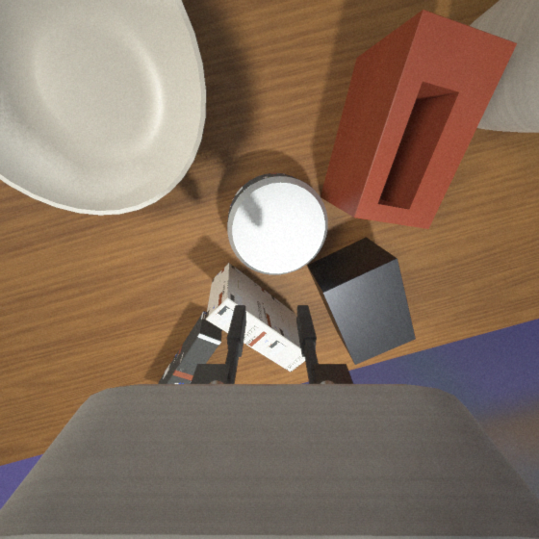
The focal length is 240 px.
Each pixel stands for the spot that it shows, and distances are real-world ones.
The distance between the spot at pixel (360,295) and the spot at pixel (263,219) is 4.3 inches.
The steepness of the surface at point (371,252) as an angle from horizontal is 90 deg.
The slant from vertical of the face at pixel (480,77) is 90 deg.
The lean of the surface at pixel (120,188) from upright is 48 deg.
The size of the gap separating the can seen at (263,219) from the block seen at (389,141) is 0.2 inches.
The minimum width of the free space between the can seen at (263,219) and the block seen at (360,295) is 0.8 inches.
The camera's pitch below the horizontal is 62 deg.
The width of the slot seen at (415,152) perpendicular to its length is 1.0 inches.
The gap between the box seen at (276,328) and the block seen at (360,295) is 1.4 inches.
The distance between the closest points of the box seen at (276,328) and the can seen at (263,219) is 0.7 inches.
